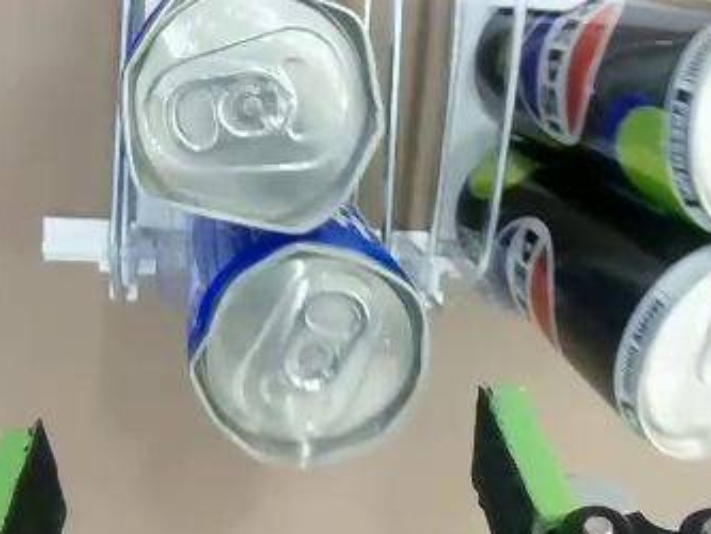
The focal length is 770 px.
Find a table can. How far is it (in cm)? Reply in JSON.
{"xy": [250, 84], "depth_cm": 13.9}
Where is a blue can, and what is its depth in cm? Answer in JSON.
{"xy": [306, 330], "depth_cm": 15.5}
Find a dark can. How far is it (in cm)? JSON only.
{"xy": [709, 103], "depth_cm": 14.9}
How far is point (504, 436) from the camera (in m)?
0.119
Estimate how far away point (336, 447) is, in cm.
16.1
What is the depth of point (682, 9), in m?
0.169
